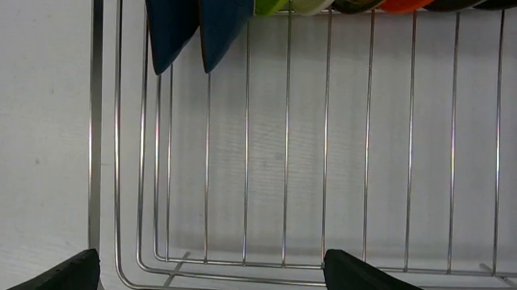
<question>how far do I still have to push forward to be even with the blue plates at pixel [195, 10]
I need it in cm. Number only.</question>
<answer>15.2</answer>
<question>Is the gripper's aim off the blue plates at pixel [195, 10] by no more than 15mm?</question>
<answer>no</answer>
